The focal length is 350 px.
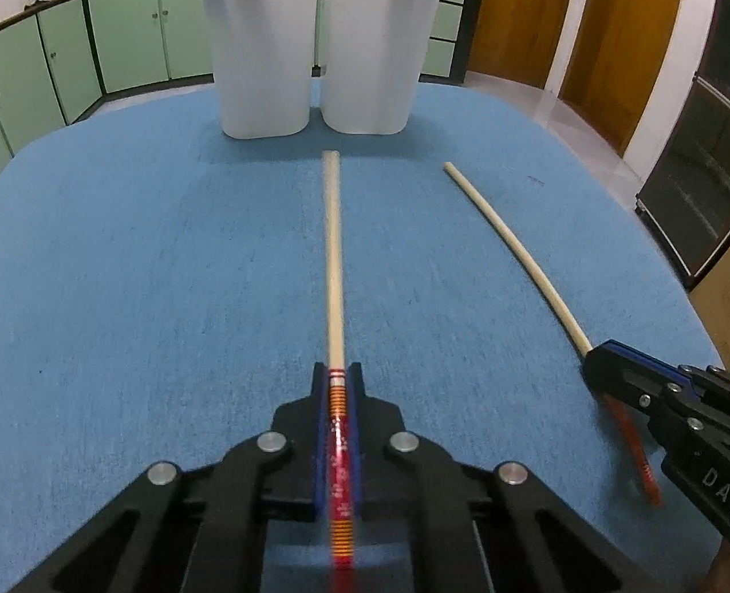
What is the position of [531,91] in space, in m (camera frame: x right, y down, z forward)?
(1.242, -1.469, 2.034)

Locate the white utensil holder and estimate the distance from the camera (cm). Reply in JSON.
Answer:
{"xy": [269, 53], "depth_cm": 17.0}

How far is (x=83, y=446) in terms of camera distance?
0.299ft

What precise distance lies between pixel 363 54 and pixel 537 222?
0.153 m

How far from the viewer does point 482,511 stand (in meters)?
0.064

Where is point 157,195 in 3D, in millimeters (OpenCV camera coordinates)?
(-122, -60, 177)

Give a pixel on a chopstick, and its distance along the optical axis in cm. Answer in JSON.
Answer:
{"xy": [332, 257], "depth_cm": 15.7}

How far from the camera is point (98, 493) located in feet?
0.272

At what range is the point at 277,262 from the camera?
0.155m

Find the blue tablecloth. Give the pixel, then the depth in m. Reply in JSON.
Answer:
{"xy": [105, 287], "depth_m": 0.134}

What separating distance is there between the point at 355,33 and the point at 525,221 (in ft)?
0.510

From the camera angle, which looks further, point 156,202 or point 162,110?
point 162,110

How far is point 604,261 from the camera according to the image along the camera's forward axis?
0.188m

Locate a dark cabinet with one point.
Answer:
(723, 132)

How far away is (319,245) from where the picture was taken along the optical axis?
164 mm

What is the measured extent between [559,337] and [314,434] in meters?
0.125

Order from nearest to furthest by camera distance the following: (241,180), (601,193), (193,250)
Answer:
(193,250)
(241,180)
(601,193)

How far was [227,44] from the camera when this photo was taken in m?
0.158

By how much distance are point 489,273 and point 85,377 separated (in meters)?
0.190

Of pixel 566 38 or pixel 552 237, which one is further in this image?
pixel 566 38

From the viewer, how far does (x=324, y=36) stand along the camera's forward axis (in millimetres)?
177
